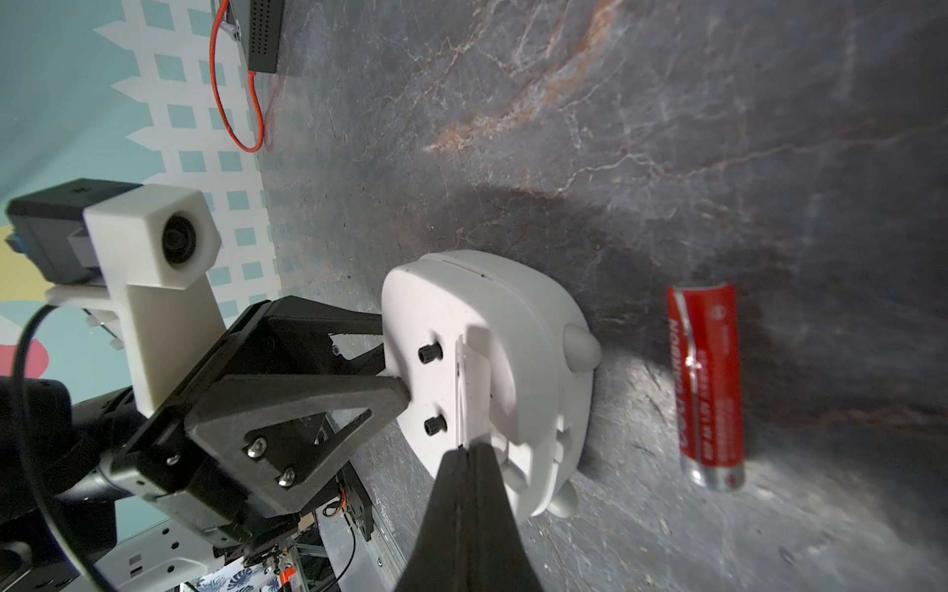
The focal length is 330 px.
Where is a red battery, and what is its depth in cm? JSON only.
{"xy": [702, 309], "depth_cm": 7.6}
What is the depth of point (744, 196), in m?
0.076
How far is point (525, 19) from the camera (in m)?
0.110
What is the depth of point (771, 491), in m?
0.083
